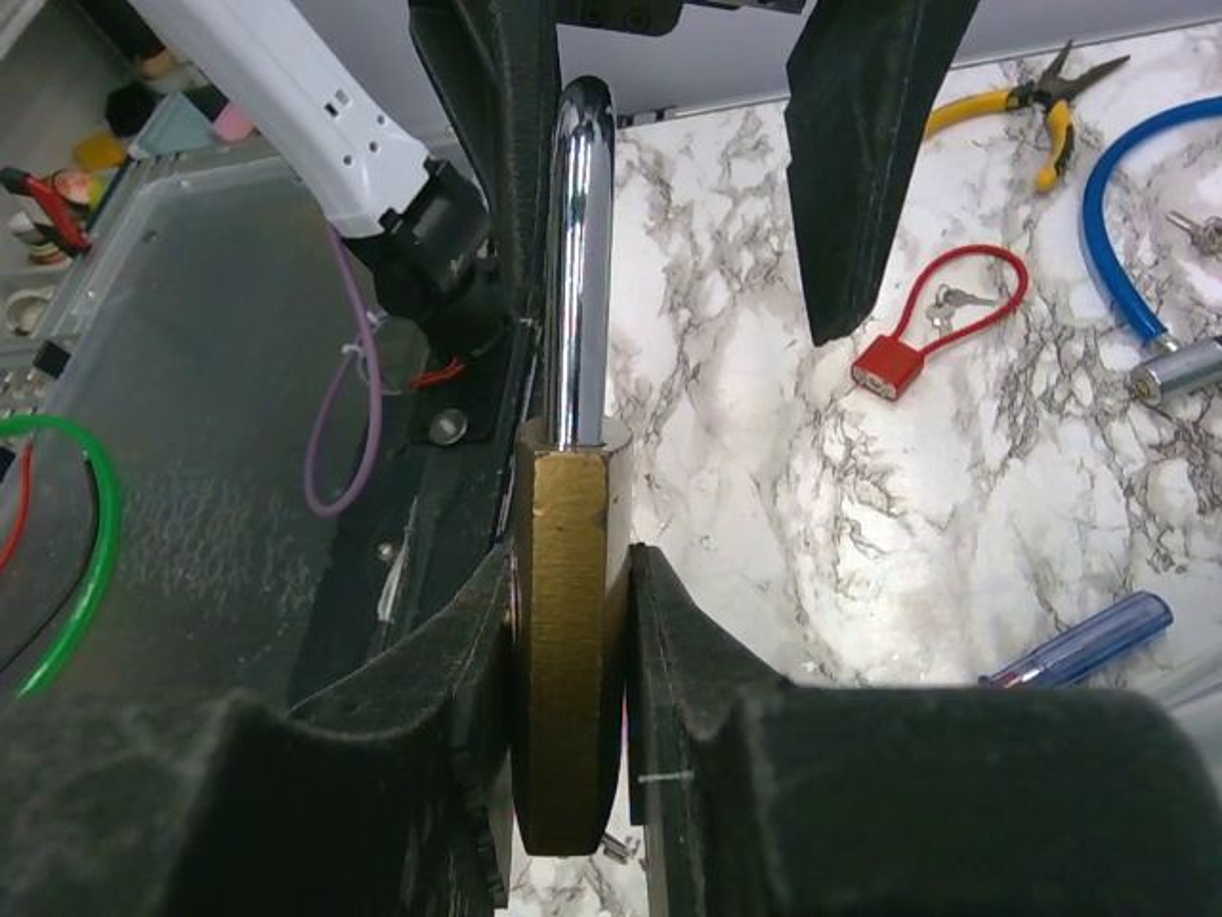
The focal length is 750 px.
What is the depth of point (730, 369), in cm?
51.7
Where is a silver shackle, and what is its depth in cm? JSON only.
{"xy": [583, 142], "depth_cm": 10.3}
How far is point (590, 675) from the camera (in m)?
0.089
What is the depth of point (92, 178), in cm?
215.7
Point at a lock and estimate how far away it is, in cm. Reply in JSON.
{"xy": [575, 453], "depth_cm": 8.8}
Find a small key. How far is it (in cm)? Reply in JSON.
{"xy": [1190, 228], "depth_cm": 47.0}
